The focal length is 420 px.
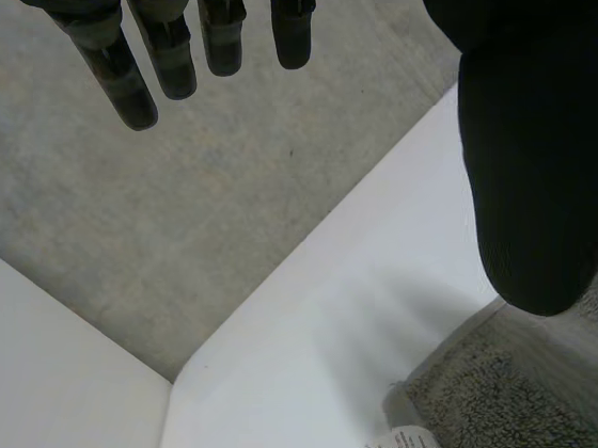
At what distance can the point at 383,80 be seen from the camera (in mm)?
589

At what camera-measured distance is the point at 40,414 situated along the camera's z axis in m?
0.396

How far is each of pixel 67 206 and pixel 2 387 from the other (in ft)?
0.780

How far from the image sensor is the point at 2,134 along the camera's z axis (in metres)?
0.520

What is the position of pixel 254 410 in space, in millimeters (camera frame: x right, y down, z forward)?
(-41, 172, 384)

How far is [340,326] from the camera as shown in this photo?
1.267 feet

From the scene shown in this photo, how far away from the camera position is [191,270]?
0.594 metres

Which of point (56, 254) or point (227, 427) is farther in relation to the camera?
point (56, 254)

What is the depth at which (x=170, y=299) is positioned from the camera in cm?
59.6

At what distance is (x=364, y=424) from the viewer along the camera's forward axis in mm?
280

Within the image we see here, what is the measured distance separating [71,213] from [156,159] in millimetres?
132

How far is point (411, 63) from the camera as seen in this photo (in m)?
0.591

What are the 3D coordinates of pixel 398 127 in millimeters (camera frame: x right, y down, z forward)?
(144, -139, 603)

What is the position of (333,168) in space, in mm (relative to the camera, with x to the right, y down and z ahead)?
(50, -80, 600)

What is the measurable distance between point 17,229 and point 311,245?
0.381m

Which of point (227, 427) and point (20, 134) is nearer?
point (227, 427)

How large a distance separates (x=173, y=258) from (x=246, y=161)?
0.169 metres

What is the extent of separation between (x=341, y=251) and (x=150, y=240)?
26.7cm

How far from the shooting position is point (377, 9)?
1.866 ft

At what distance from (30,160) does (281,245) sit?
0.341 m
